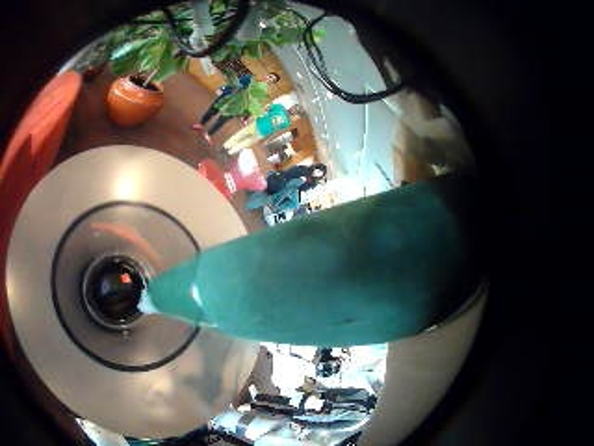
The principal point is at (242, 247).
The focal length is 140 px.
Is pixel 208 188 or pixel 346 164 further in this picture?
pixel 346 164

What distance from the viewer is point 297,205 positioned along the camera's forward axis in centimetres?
266.5

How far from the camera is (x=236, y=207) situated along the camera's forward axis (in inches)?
90.85

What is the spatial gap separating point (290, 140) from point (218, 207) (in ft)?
22.47

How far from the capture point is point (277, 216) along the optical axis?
3616 mm

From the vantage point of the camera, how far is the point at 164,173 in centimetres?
38.1

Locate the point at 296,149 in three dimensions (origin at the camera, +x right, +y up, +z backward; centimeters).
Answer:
(236.3, 429.8, -508.2)

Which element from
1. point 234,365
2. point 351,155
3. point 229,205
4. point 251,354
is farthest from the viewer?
point 351,155

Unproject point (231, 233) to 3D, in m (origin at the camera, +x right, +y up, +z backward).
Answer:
(-0.047, 0.060, -0.585)

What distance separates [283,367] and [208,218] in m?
0.50

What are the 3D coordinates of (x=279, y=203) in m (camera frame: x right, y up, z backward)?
(0.790, 0.934, -2.832)

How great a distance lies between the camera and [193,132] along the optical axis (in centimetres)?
183.5

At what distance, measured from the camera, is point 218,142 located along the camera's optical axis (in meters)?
2.40

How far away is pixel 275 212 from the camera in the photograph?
3318 mm

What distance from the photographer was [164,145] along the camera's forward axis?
50.89 inches

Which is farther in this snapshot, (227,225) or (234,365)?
(227,225)

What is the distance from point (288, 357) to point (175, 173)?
61.2cm

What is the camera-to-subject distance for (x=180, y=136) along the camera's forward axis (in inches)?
61.66

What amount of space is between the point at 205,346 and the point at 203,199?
19.47 inches

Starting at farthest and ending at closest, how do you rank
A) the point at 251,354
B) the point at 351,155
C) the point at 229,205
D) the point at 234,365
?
the point at 351,155
the point at 229,205
the point at 251,354
the point at 234,365

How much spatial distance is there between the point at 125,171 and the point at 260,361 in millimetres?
2323

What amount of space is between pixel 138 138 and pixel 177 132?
72.9 centimetres
